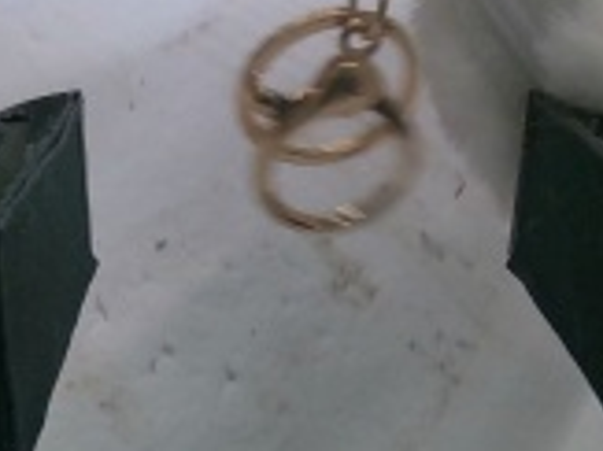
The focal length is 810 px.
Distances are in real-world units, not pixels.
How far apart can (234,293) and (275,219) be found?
28 millimetres

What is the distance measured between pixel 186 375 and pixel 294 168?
74mm

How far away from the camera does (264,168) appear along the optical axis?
0.216 metres

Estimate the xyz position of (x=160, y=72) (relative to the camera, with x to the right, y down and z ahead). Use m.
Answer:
(-0.041, -0.045, 0.230)

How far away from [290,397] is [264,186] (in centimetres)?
6.2

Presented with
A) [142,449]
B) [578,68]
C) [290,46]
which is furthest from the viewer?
[290,46]

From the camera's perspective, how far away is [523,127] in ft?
0.387

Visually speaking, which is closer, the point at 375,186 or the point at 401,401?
the point at 401,401

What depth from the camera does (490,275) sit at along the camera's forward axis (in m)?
0.220

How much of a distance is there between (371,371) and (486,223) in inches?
2.76

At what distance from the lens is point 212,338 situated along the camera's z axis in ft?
0.573

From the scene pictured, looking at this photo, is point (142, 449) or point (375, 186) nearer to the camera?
point (142, 449)

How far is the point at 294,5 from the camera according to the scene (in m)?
0.282

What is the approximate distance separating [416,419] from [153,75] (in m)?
0.118

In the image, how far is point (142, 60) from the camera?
230 mm

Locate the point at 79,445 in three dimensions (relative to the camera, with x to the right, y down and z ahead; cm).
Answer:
(-4.1, 4.0, 14.8)

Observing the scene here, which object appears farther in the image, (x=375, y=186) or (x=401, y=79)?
(x=401, y=79)

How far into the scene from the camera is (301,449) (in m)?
0.165

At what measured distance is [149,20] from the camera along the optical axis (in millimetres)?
246

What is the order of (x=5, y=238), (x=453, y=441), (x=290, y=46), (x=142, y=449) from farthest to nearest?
(x=290, y=46)
(x=453, y=441)
(x=142, y=449)
(x=5, y=238)

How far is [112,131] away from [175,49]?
0.149 feet

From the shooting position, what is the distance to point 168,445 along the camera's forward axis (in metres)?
0.155

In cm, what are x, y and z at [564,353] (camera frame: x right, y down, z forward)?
(6.4, 3.1, 20.9)
